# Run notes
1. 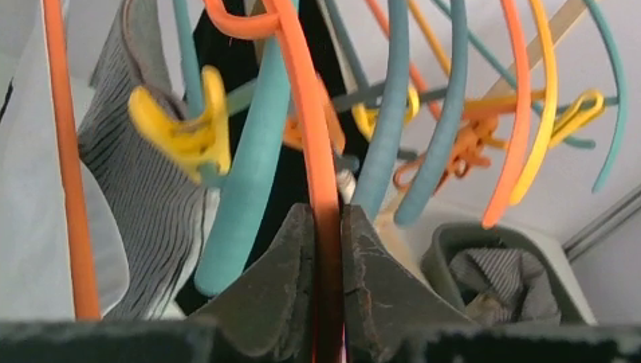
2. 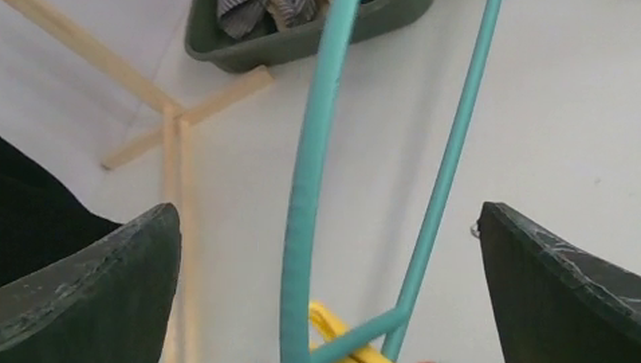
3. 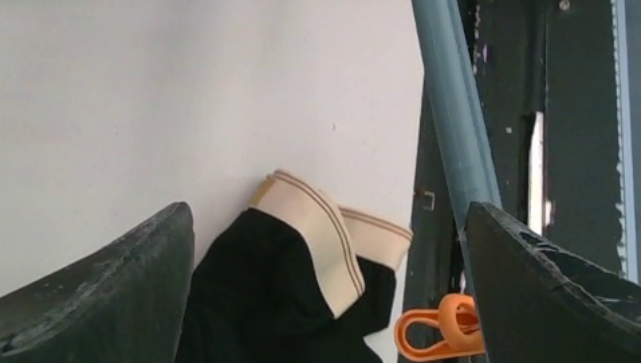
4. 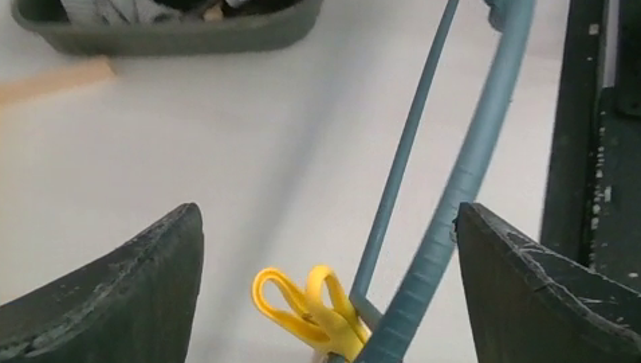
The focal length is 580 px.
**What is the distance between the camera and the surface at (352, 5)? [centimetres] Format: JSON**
{"result_cm": 63.6}

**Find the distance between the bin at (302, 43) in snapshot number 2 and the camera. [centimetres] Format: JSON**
{"result_cm": 67.7}

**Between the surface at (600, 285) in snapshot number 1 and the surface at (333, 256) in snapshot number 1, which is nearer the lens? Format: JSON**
{"result": "surface at (333, 256) in snapshot number 1"}

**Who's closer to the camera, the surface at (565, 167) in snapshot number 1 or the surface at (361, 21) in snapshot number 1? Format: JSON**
{"result": "surface at (361, 21) in snapshot number 1"}

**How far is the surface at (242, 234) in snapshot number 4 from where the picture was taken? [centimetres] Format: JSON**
{"result_cm": 50.5}

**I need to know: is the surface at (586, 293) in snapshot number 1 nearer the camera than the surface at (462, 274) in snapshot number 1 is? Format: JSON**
{"result": false}

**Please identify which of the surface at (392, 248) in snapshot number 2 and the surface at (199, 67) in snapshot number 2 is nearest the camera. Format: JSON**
{"result": "surface at (392, 248) in snapshot number 2"}

